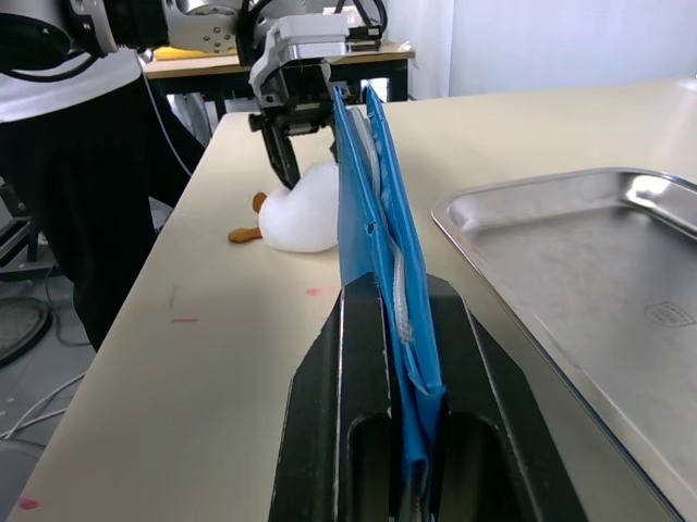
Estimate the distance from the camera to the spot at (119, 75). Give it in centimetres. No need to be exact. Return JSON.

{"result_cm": 74}

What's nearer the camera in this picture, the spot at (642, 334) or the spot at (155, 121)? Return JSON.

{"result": "spot at (642, 334)"}

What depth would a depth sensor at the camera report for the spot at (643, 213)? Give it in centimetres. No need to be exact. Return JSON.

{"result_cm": 35}

